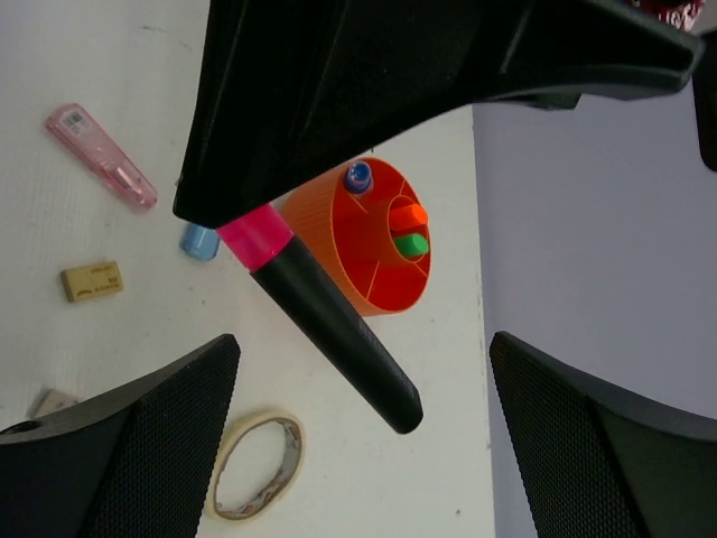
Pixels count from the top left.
I want to know how far the orange organiser at x=375, y=240 is from the camera. Use a full sentence.
=> The orange organiser at x=375, y=240 appears at a camera distance of 38.5 centimetres.
Ranking the spot at x=89, y=378 and the spot at x=427, y=464 by distance from the camera, which comes out farther? Use a full sentence.
=> Comparing the spot at x=89, y=378 with the spot at x=427, y=464, the object at greater depth is the spot at x=427, y=464.
The spot at x=11, y=244 vs the spot at x=131, y=266: is the first one nearer the camera? (yes/no)
=> Yes.
I want to know how far the spot at x=351, y=226 is from the camera. Use a full sentence.
=> The distance between the camera and the spot at x=351, y=226 comes out to 40.1 centimetres.
Which is the more faraway one, the spot at x=320, y=124 or the spot at x=635, y=358? Use a full sentence.
=> In this photo, of the spot at x=320, y=124 and the spot at x=635, y=358, the more distant one is the spot at x=635, y=358.
